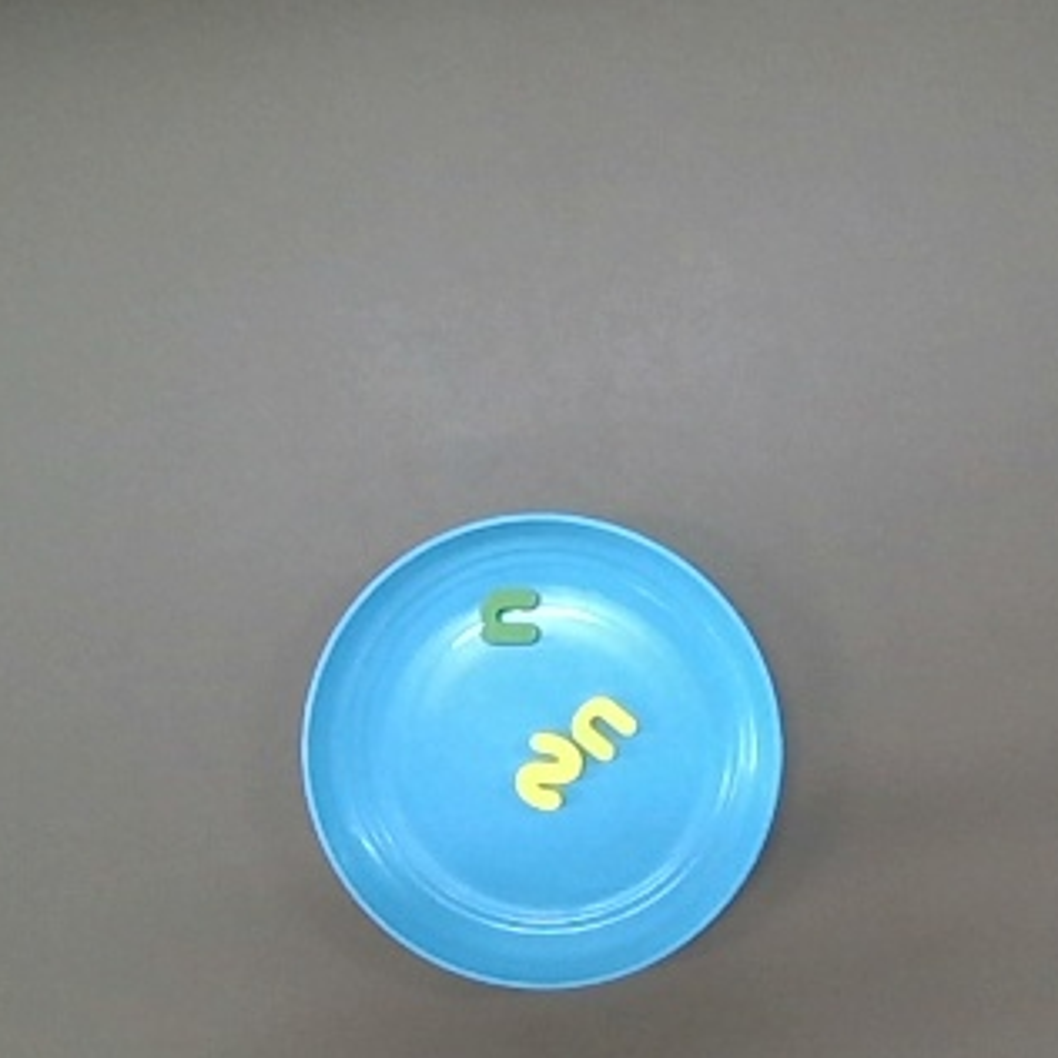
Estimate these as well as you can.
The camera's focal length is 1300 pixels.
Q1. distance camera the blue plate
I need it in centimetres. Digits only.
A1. 55.4

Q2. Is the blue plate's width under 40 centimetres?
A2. yes

